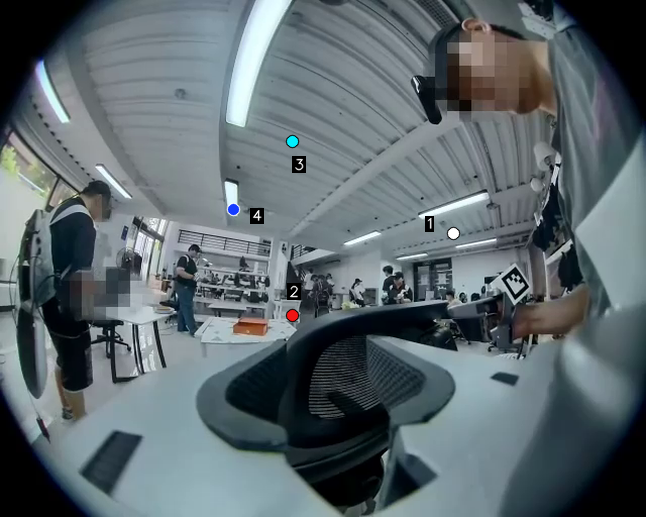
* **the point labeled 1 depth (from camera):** 3.6 m
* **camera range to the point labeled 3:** 1.6 m
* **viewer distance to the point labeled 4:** 2.5 m
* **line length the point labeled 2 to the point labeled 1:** 4.9 m
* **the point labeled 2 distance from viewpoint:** 3.3 m
